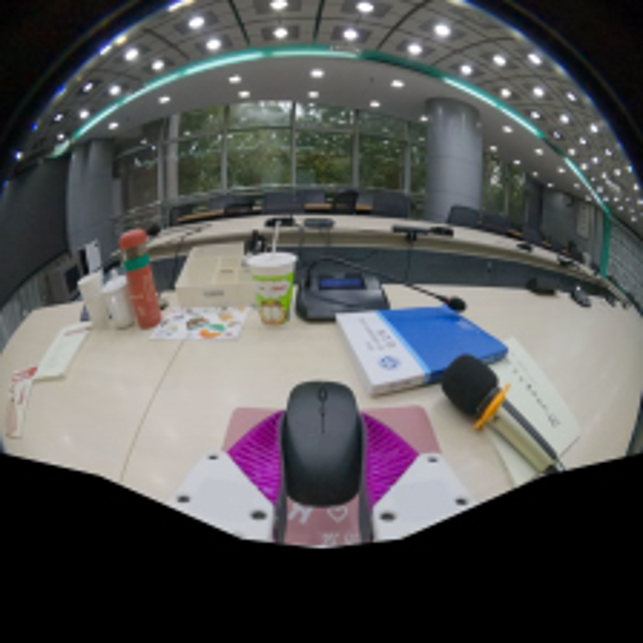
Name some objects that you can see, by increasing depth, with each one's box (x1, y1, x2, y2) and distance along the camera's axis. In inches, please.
pink mouse pad: [224, 405, 439, 548], 7.0 in
black conference microphone: [442, 356, 565, 474], 10.6 in
red bottle: [121, 230, 161, 330], 15.4 in
blue and white book: [336, 307, 508, 396], 15.6 in
white bottle: [103, 270, 135, 330], 16.4 in
green and white cup: [247, 253, 296, 327], 17.0 in
black conference microphone: [304, 255, 465, 313], 19.5 in
sticker sheet: [149, 307, 250, 342], 19.9 in
beige storage box: [175, 244, 255, 307], 23.0 in
black chair: [224, 198, 255, 218], 98.7 in
black chair: [261, 192, 304, 215], 101.8 in
black chair: [333, 189, 359, 215], 107.4 in
black chair: [448, 207, 482, 230], 115.2 in
black chair: [370, 192, 410, 218], 123.2 in
black chair: [479, 212, 511, 235], 132.6 in
black chair: [169, 204, 195, 227], 151.4 in
black chair: [299, 189, 327, 210], 163.6 in

